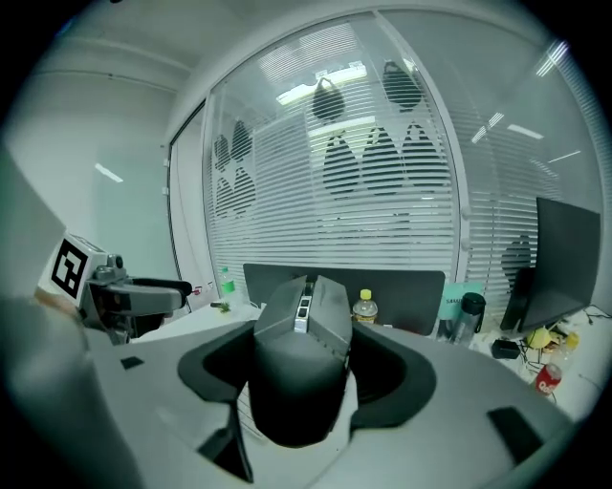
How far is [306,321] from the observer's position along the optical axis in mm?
93

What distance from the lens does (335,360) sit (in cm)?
7.5

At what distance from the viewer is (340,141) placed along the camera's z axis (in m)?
0.459

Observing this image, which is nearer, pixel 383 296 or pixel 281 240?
pixel 383 296

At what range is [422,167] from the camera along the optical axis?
13.91 inches

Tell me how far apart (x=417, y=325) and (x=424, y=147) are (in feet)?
1.907

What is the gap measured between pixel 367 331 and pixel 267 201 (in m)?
0.659

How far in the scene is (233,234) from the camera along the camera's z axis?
0.768m

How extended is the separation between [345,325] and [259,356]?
65mm

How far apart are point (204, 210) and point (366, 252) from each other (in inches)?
37.64

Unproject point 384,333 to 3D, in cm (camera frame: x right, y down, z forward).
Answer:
(4.9, 5.3, 7.7)

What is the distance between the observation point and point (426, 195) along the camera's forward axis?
0.366 metres

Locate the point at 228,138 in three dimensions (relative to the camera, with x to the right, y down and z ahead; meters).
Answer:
(-0.488, -0.688, 0.700)

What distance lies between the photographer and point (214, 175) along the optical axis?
803 millimetres

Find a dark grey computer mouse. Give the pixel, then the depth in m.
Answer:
(301,368), 0.075 m

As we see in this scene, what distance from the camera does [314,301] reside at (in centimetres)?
10.7

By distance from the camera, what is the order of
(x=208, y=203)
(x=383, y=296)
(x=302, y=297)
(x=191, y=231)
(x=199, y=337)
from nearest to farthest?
(x=199, y=337), (x=302, y=297), (x=383, y=296), (x=208, y=203), (x=191, y=231)

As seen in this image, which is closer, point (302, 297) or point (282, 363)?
point (282, 363)
